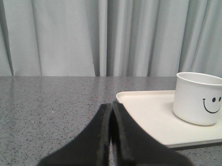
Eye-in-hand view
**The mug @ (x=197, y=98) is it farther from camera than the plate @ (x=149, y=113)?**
no

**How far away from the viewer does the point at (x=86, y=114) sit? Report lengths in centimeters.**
35.6 centimeters

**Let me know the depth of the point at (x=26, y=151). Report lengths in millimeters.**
241 millimeters

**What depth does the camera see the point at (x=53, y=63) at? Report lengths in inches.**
23.8 inches

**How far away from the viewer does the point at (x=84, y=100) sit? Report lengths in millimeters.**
423 millimeters

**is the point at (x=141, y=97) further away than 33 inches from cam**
no

